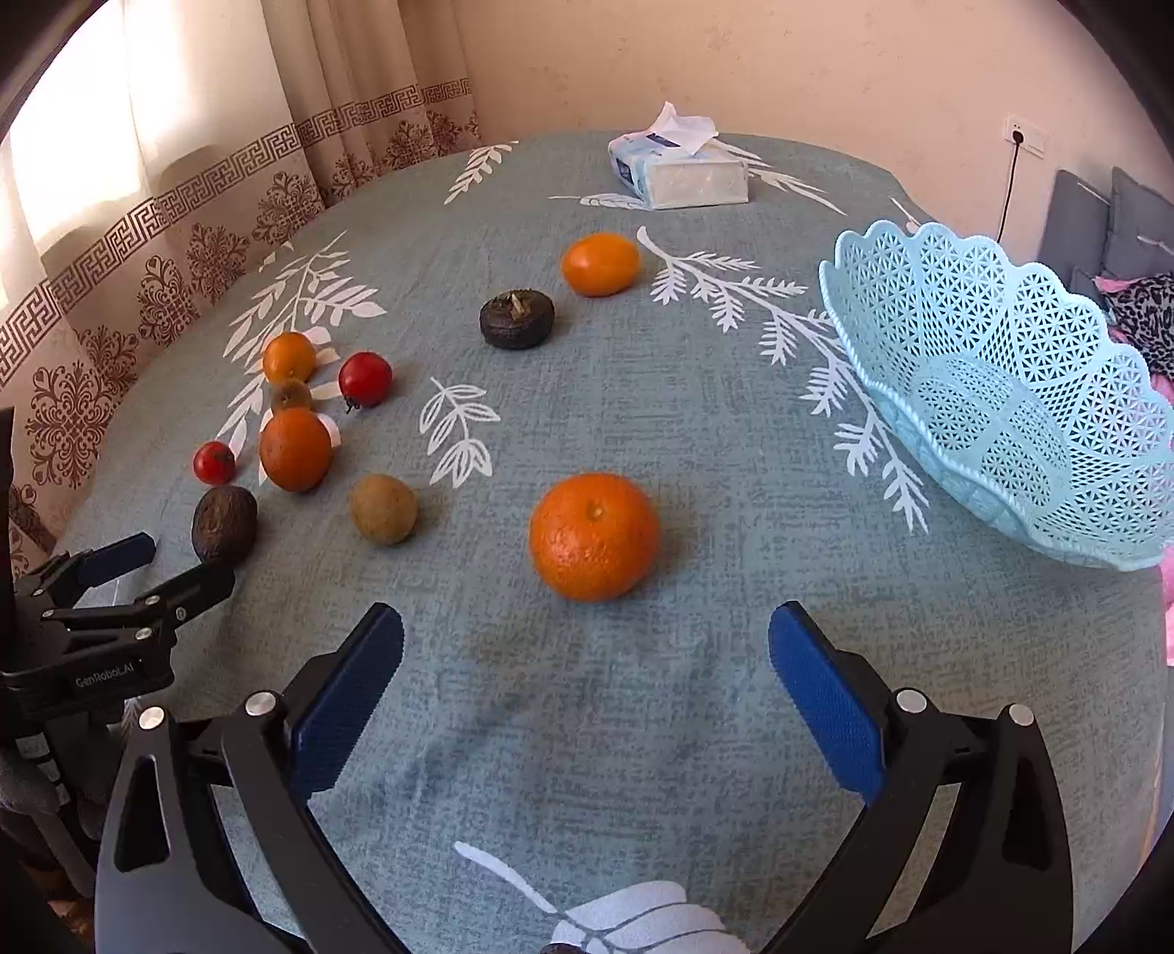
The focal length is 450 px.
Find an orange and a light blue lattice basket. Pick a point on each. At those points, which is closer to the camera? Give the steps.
Orange: pixel (593, 528), depth ≈ 12.2 cm
Light blue lattice basket: pixel (947, 326), depth ≈ 18.1 cm
Comparison: 12.2 < 18.1
Closer to the camera: orange
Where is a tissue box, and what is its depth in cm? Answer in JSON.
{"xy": [654, 166], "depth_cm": 28.6}
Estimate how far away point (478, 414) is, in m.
0.198
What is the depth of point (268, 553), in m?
0.163
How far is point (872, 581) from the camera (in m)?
0.125
